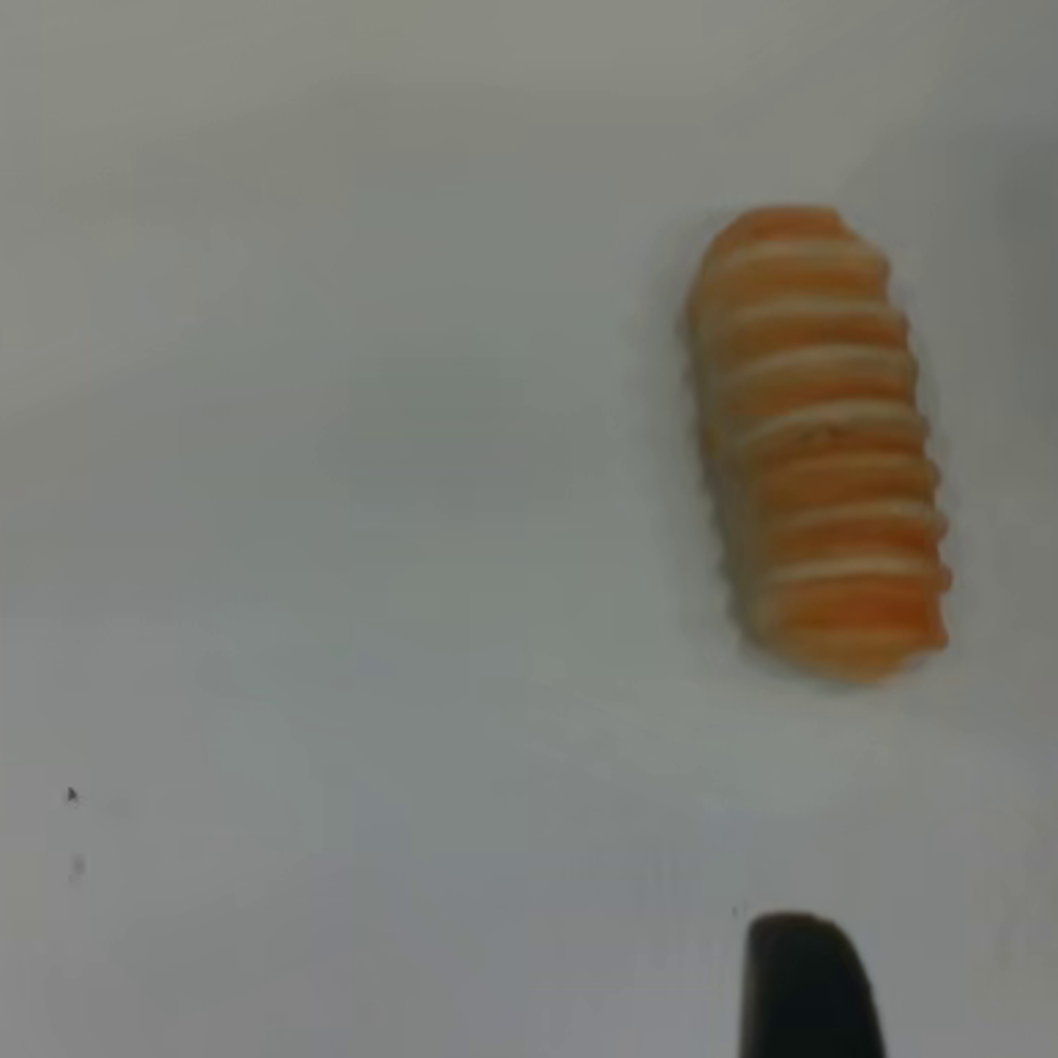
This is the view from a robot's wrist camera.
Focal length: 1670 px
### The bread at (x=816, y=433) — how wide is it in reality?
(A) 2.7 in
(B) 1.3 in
A

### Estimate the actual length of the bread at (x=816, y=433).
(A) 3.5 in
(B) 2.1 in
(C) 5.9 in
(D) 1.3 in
C

